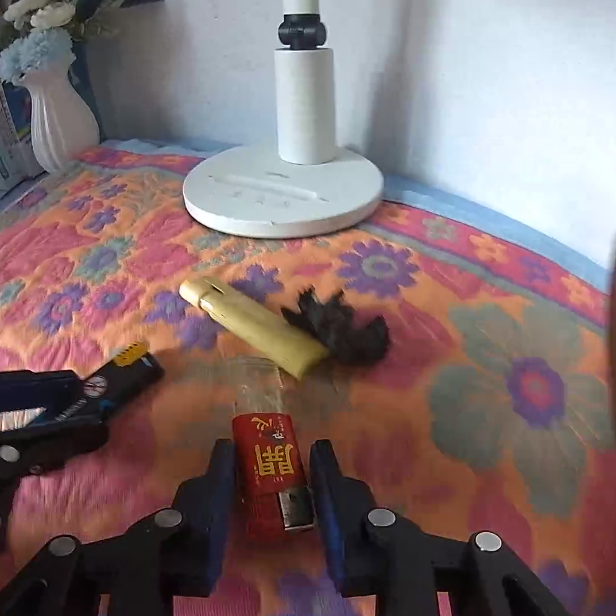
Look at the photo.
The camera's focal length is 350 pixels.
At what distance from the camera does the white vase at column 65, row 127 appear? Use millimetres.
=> 313 mm
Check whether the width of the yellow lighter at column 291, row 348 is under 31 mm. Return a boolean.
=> true
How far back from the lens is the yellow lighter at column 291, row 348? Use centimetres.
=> 14.9 cm
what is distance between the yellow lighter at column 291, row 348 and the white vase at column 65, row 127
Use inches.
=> 16.5 in
